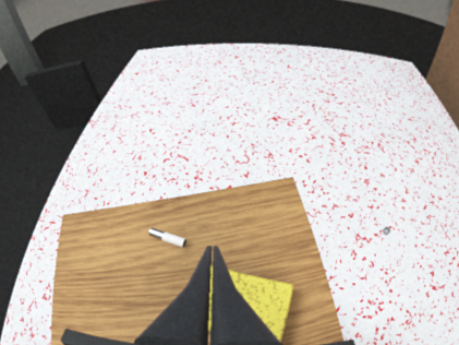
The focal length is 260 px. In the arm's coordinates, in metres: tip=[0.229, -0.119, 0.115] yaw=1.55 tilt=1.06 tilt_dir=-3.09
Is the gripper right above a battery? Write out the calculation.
Battery: pixel (167, 237)
Where the gripper would land, going straight down: (226, 290)
Gap right in the image: about -0.067 m
Gap up in the image: about 0.062 m
Image right, in the arm's axes = (cos(yaw), sin(yaw)) = (cos(1.55), sin(1.55)) = (0.021, 1.000)
Image up, in the arm's axes = (-sin(yaw), cos(yaw)) = (-1.000, 0.021)
Move = gap right * image right + gap up * image up = -0.067 * (0.021, 1.000) + 0.062 * (-1.000, 0.021) = (-0.063, -0.066) m
New position = tip + move = (0.229, -0.119) + (-0.063, -0.066) = (0.166, -0.185) m
Length of the move = sqrt((-0.063)^2 + (-0.066)^2) = 0.091 m
Lined up (within 0.02 m)? 0.091 >= 0.02, so no
